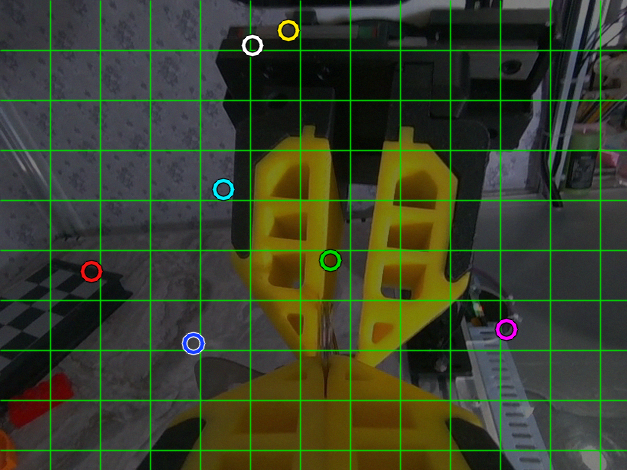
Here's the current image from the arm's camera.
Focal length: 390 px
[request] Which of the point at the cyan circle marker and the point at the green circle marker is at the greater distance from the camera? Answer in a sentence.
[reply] The point at the cyan circle marker lies farther out.
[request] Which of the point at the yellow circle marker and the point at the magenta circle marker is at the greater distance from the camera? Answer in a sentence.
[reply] The more distant is the point at the magenta circle marker.
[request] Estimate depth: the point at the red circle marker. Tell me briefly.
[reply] About 25 inches from the camera.
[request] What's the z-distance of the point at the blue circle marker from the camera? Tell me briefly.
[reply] Looks like 21 inches.
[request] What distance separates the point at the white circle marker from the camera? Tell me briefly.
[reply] Depth: 4 inches.
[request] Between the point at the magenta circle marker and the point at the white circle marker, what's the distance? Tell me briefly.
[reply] Around 19 inches.
